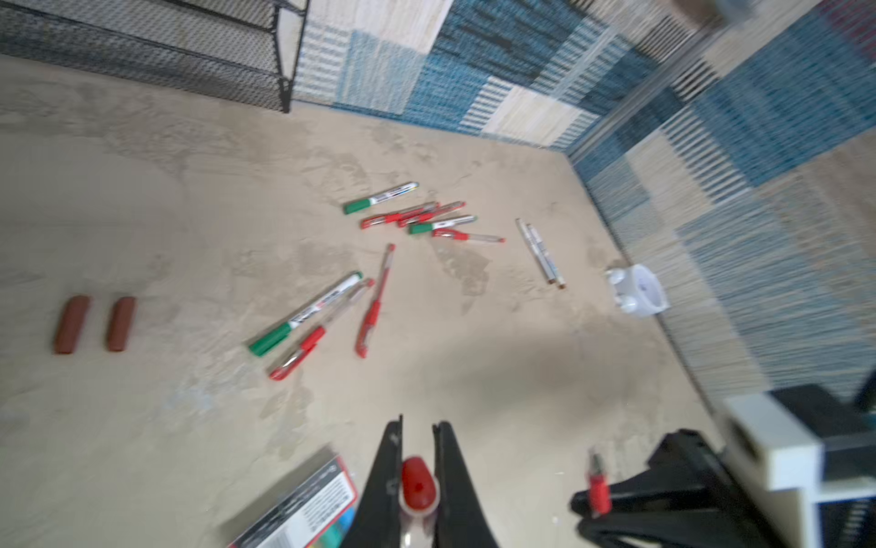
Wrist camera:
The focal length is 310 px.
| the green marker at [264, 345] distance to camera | 0.295 metres |
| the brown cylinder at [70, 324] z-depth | 0.238 metres |
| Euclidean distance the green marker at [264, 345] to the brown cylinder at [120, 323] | 0.110 metres |
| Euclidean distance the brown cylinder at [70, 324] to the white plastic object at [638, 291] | 0.826 metres |
